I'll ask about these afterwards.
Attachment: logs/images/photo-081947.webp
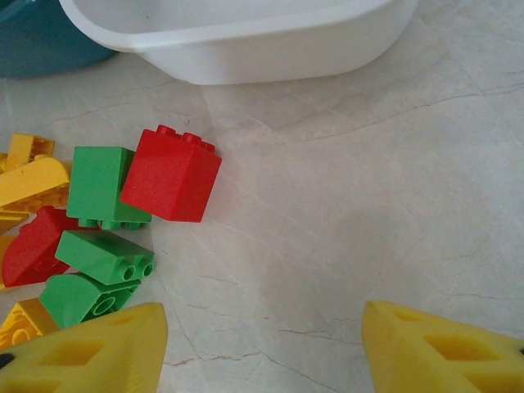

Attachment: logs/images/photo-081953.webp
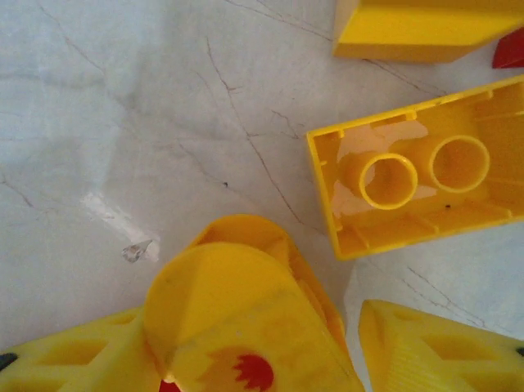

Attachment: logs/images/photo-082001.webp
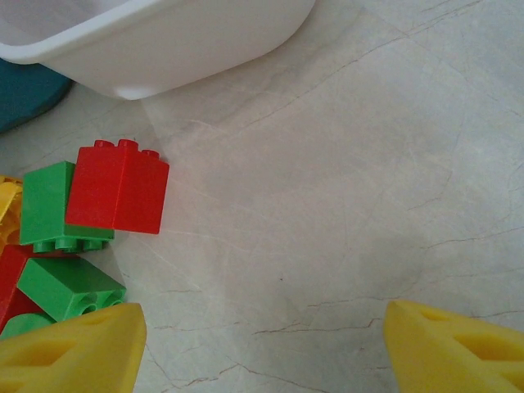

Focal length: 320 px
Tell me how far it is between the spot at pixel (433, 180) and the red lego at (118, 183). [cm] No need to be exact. 13cm
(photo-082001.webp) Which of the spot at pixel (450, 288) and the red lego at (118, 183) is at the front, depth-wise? The spot at pixel (450, 288)
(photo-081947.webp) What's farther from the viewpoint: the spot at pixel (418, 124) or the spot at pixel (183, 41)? The spot at pixel (418, 124)
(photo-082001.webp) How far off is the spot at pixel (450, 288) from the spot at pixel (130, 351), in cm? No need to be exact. 11cm
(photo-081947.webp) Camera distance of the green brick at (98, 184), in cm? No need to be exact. 16cm
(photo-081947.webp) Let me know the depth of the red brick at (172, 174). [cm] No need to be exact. 15cm
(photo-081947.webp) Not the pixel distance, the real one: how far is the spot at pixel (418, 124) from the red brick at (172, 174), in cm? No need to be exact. 12cm
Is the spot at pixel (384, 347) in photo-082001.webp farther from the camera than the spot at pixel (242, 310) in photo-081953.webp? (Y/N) Y
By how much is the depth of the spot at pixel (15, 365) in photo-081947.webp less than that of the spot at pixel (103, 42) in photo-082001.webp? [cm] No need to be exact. 6cm
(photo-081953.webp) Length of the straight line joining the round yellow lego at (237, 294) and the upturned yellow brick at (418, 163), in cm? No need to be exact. 5cm
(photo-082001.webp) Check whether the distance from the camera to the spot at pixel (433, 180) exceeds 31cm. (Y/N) N
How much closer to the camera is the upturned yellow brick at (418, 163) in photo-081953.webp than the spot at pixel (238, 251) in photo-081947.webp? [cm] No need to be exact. 9cm
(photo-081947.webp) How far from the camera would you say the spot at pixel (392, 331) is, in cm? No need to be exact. 7cm
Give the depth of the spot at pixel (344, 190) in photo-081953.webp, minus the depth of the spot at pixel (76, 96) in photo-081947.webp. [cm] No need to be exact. -12cm
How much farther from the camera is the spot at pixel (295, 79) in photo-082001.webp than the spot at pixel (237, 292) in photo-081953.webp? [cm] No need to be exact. 9cm
